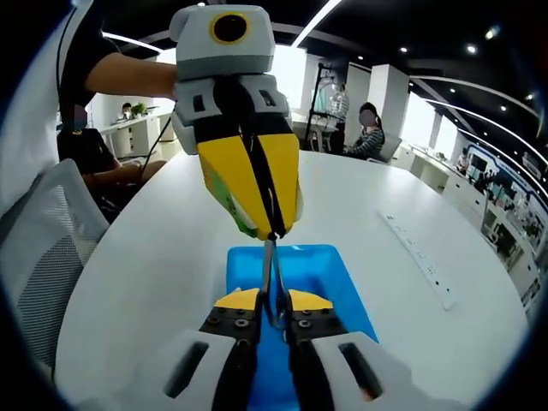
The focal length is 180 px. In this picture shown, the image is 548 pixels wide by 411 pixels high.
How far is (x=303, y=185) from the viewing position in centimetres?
45.2

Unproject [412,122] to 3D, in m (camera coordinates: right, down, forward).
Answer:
(3.686, -2.315, 3.406)

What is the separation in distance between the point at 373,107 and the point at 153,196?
81.18 inches

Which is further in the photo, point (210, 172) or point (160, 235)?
point (160, 235)

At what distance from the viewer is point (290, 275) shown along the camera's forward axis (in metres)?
0.21

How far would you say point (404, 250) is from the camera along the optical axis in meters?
0.28

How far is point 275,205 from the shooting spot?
0.07 metres

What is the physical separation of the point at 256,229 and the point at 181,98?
101mm

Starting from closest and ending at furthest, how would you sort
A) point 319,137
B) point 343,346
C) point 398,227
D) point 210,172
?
point 343,346 < point 210,172 < point 398,227 < point 319,137

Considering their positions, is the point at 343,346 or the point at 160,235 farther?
the point at 160,235

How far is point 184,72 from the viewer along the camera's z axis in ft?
0.31

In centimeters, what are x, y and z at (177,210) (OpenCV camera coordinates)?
(-18.1, 0.2, 30.3)

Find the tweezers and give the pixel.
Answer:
[270, 261]

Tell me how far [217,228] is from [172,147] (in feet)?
12.08

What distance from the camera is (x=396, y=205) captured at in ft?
1.43

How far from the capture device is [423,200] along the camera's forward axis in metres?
0.51

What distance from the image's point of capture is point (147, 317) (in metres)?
0.14

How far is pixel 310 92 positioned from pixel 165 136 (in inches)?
138.25
